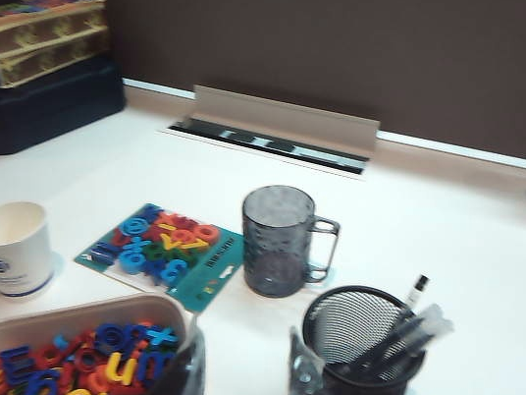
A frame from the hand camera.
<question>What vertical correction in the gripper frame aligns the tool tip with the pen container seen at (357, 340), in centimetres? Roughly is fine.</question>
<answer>24 down</answer>
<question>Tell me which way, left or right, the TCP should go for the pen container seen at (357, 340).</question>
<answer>right</answer>
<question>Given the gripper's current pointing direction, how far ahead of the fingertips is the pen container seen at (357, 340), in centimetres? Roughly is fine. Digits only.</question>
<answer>19</answer>
